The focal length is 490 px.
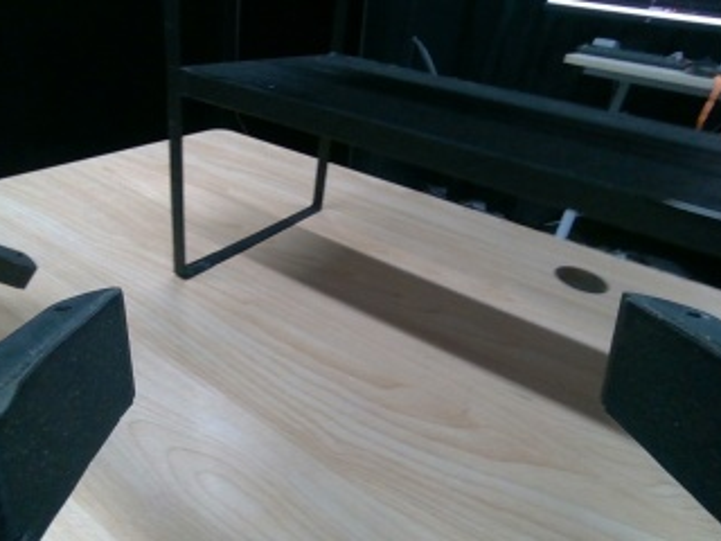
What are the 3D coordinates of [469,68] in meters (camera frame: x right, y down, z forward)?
(0.429, -0.801, 1.979)

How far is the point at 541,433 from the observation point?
0.311 metres

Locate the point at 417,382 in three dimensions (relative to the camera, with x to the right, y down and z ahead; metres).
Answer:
(0.038, 0.075, 0.334)

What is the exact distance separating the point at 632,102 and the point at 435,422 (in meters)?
1.590

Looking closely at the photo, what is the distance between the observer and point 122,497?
22.8 cm

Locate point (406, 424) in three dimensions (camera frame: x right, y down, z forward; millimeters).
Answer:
(27, 94, 300)

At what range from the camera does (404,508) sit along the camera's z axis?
250 mm

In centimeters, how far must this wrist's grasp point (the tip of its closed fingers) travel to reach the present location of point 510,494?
20.7

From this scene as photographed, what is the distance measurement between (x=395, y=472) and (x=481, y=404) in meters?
0.085

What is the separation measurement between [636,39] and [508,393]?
1.726 metres

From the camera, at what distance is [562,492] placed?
0.273 meters

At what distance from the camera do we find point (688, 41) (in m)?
1.570

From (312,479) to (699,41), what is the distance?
1852 millimetres

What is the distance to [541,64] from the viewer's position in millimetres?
1831

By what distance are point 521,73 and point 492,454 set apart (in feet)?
6.174

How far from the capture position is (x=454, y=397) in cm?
32.7

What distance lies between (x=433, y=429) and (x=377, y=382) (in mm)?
48

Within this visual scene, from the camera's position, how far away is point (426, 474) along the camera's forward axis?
0.889 feet

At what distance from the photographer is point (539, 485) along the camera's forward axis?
0.275 meters
